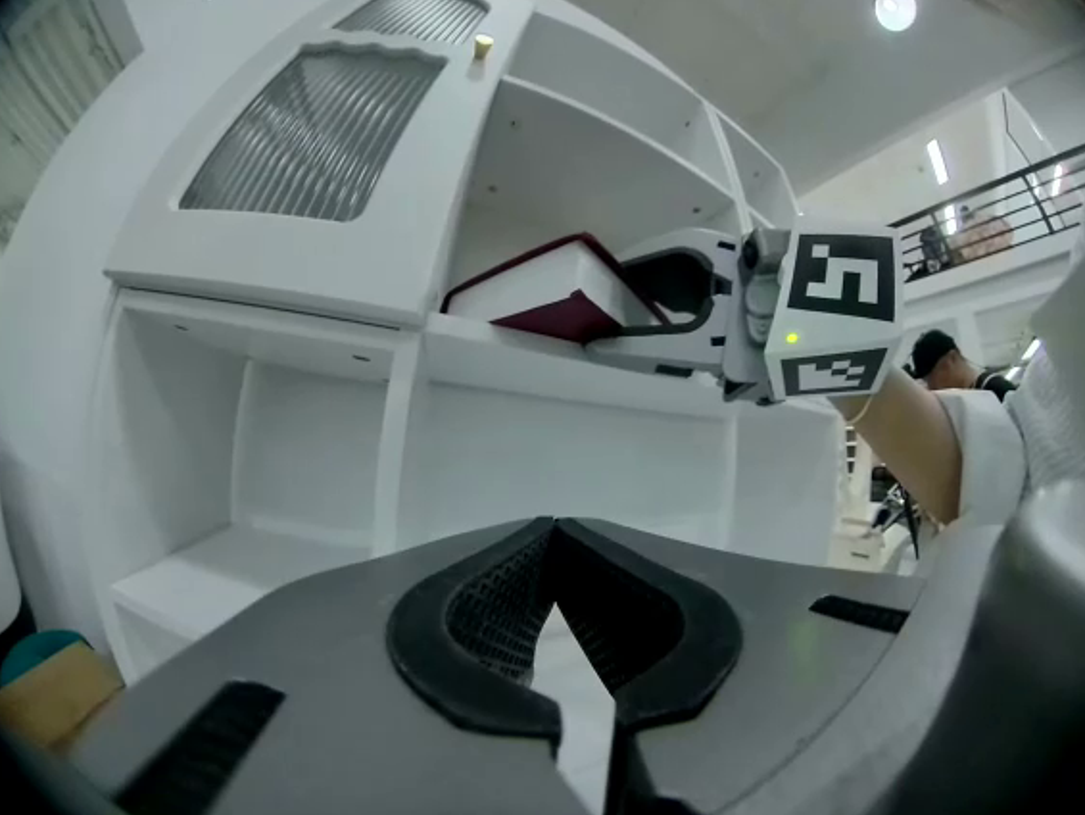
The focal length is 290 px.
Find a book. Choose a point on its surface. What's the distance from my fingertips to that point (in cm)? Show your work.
Where the fingertips would meet: pixel (565, 510), depth: about 11.0 cm
Book: pixel (567, 287), depth: about 16.9 cm
Ahead = object depth - fingertip depth = 16.9 - 11.0 = 5.9 cm
Right of the fingertips: about 0.5 cm
Down from the fingertips: about -10.7 cm
Total distance = sqrt(ahead^2 + right^2 + down^2) = sqrt(5.9^2 + 0.5^2 + (-10.7)^2) = 12.2 cm
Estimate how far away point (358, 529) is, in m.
0.330
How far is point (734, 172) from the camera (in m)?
0.399
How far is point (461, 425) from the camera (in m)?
0.412
